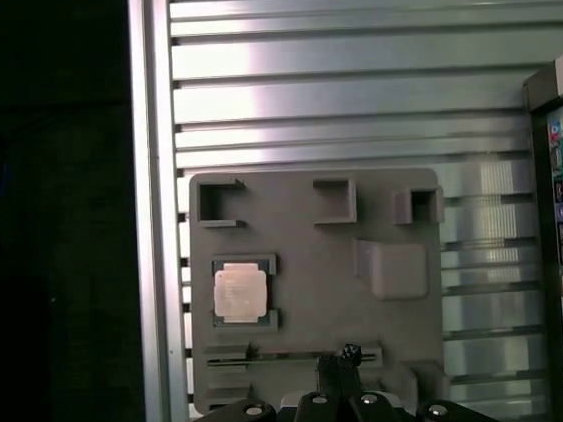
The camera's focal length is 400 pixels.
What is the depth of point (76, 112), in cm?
119.1
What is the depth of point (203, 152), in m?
0.354
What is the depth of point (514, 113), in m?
0.360
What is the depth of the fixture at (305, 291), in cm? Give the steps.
True size: about 21.8 cm
Edges: (192, 294), (441, 288)
Size in pixels = sqrt((441 - 192)^2 + (294 - 288)^2) = 249 px
Distance from the camera = focal length * true size / size in pixels = 400 * 21.8 / 249 = 35.0 cm
